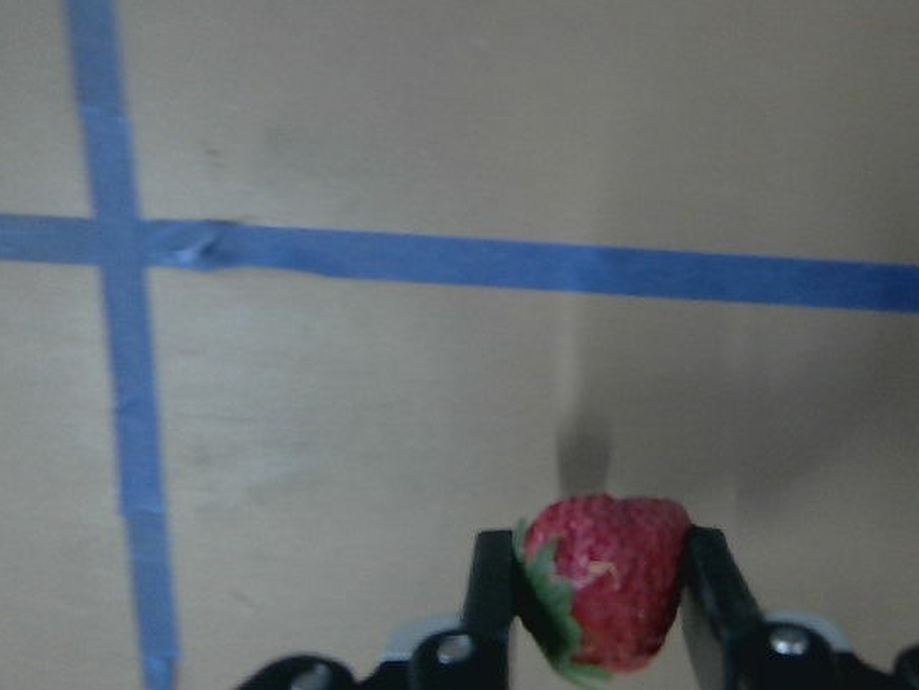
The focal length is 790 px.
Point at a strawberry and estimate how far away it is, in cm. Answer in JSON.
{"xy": [597, 556], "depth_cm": 13.8}
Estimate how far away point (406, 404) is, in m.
0.171
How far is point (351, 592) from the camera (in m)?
0.183
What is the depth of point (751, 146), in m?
0.154
